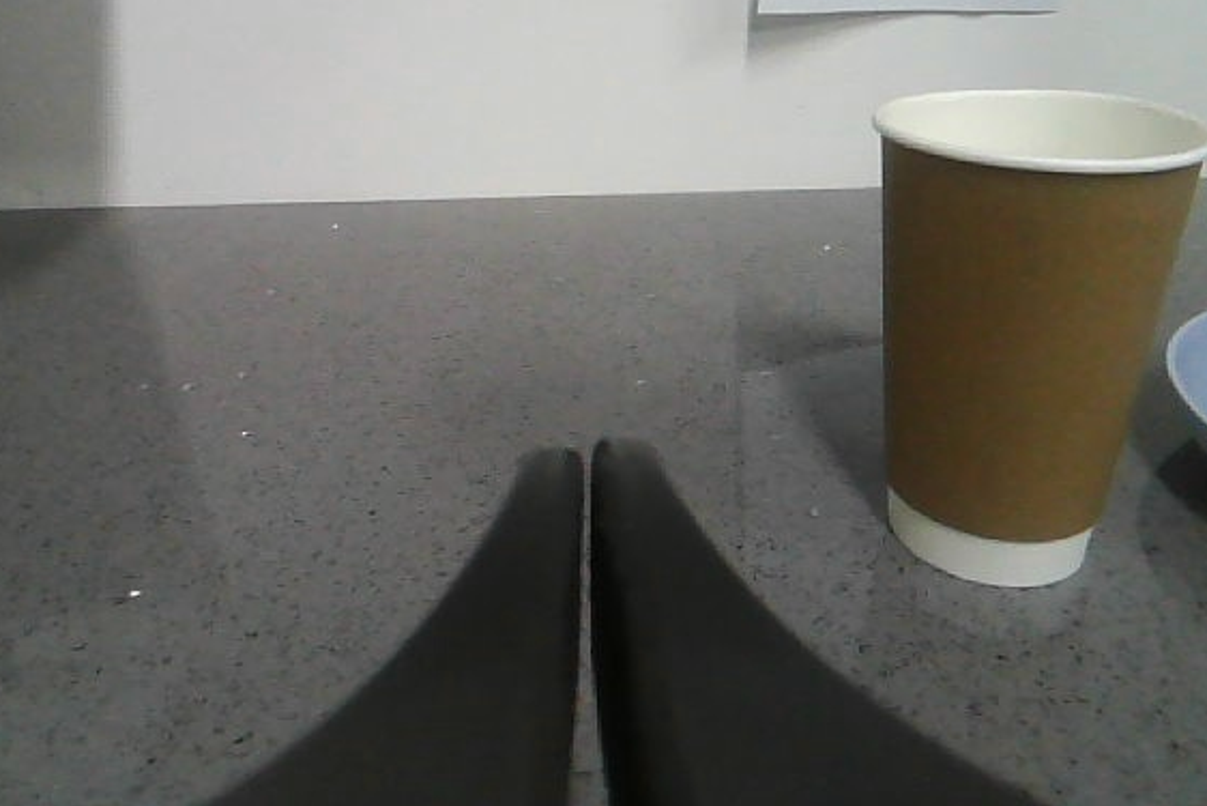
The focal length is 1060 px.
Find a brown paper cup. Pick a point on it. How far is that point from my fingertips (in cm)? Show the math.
Where the fingertips would meet: pixel (578, 511), depth: about 12.0 cm
Brown paper cup: pixel (1036, 205), depth: about 26.3 cm
Ahead = object depth - fingertip depth = 26.3 - 12.0 = 14.3 cm
Right of the fingertips: about 11.3 cm
Down from the fingertips: about -4.0 cm
Straight-line distance = sqrt(ahead^2 + right^2 + down^2) = sqrt(14.3^2 + 11.3^2 + (-4.0)^2) = 18.7 cm
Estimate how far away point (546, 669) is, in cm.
7.4
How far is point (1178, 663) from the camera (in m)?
0.278
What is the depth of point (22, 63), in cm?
63.5
